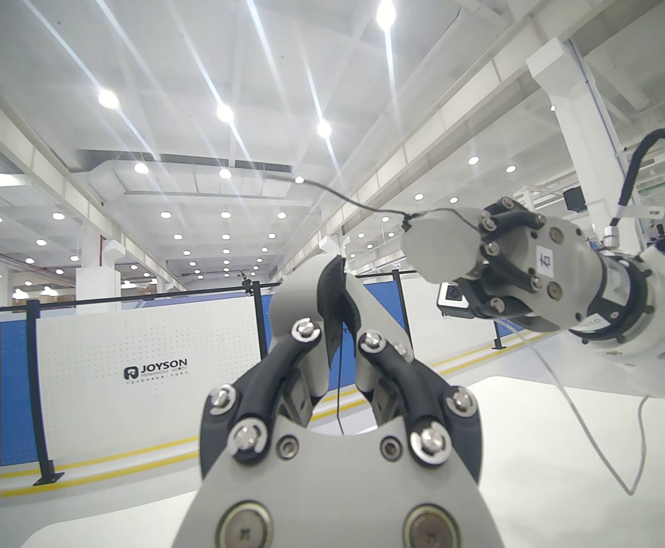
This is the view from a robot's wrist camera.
Q: So how far away from us is the surface at <164, 318> in this picture?
A. 0.7 ft
B. 1.5 ft
C. 5.8 ft
D. 2.9 ft
A: C
Q: So how far away from us is the surface at <157, 327> in this picture?
A. 5.7 ft
B. 10.7 ft
C. 3.1 ft
A: A
Q: So how far away from us is the surface at <68, 408> in this picture?
A. 4.9 ft
B. 7.8 ft
A: A
Q: So how far away from us is the surface at <320, 419> in this picture?
A. 10.0 ft
B. 6.7 ft
A: B
Q: So how far away from us is the surface at <557, 476> in this picture?
A. 3.2 ft
B. 1.0 ft
C. 1.8 ft
D. 0.6 ft
A: B
Q: So how far away from us is the surface at <493, 463> in this picture?
A. 4.1 ft
B. 7.5 ft
C. 1.3 ft
D. 2.3 ft
A: C
Q: I'd like the distance from the camera to the surface at <88, 252>.
A. 2.1 ft
B. 7.3 ft
C. 13.6 ft
D. 3.9 ft
A: C
